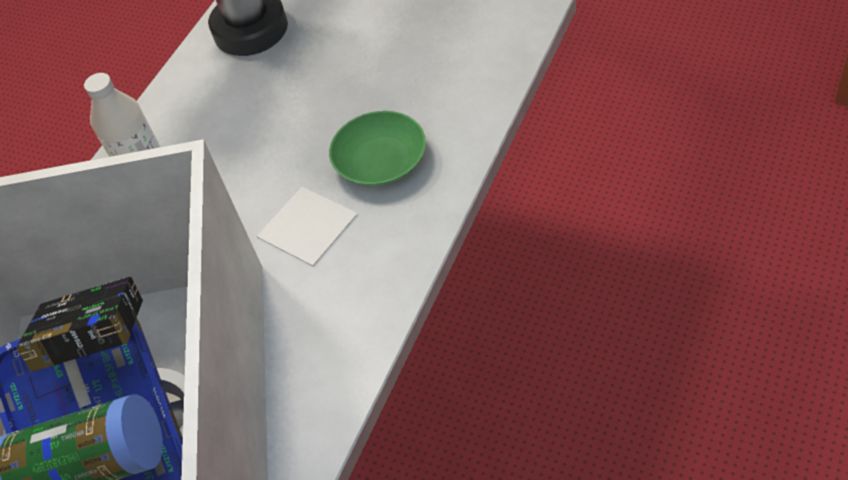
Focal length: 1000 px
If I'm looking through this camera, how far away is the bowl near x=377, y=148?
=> 1249 millimeters.
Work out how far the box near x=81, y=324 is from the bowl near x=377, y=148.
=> Straight line: 481 millimeters.
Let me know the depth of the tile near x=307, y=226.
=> Maybe 1190 millimeters.
